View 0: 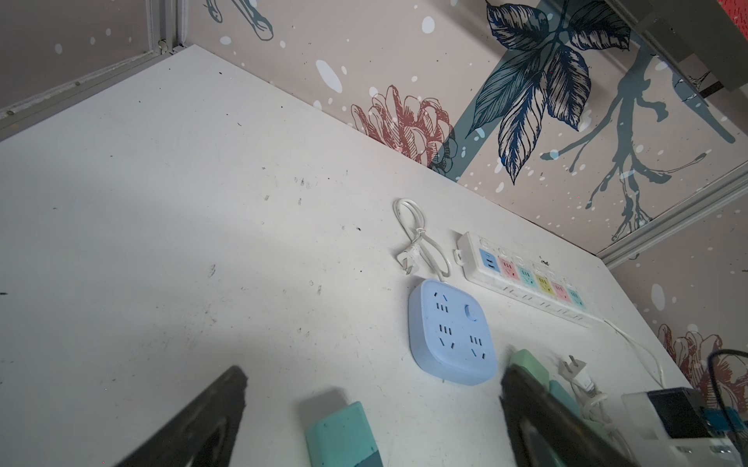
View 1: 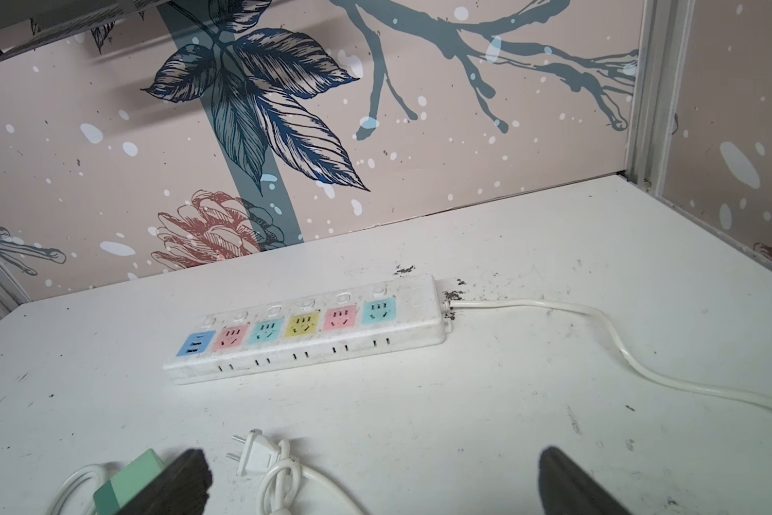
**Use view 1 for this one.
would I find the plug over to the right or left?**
left

